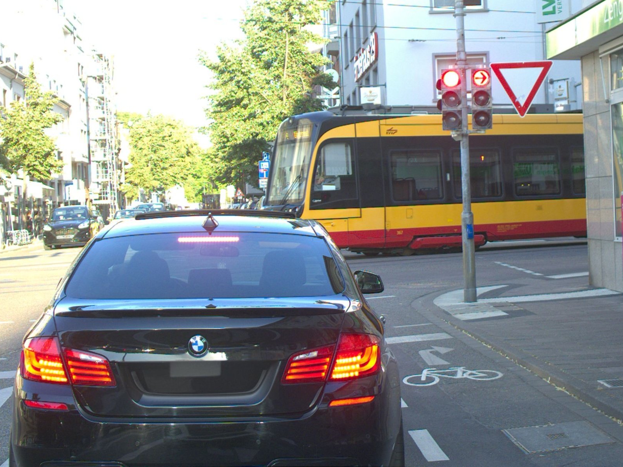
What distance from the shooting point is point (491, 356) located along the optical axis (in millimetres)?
12376

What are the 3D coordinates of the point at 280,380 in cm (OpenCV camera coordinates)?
(-13, 62, 569)

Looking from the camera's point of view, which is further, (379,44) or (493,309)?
(379,44)

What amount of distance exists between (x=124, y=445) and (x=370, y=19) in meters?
53.4

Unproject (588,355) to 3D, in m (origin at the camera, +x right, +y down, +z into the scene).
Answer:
(2.40, 1.05, 11.62)

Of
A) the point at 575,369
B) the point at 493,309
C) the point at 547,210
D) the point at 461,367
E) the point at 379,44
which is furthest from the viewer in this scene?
the point at 379,44

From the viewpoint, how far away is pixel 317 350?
564cm

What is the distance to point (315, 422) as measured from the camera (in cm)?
560

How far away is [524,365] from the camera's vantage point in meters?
11.7

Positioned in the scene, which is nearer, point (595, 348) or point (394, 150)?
point (595, 348)

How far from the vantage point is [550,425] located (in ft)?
28.7

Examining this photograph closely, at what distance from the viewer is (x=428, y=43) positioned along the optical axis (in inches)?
1841

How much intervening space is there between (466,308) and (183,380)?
463 inches

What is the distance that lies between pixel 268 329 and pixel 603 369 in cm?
563

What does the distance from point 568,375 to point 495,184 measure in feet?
71.6

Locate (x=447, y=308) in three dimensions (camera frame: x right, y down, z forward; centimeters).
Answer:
(179, 97, 1754)

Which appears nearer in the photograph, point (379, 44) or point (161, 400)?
point (161, 400)

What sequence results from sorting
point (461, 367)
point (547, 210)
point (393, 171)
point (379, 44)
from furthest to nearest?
point (379, 44)
point (547, 210)
point (393, 171)
point (461, 367)

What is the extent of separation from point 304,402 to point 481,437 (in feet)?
10.8

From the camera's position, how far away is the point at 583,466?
752cm

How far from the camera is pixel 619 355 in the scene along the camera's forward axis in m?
11.5

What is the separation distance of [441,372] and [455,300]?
744 cm

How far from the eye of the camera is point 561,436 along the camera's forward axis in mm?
8331
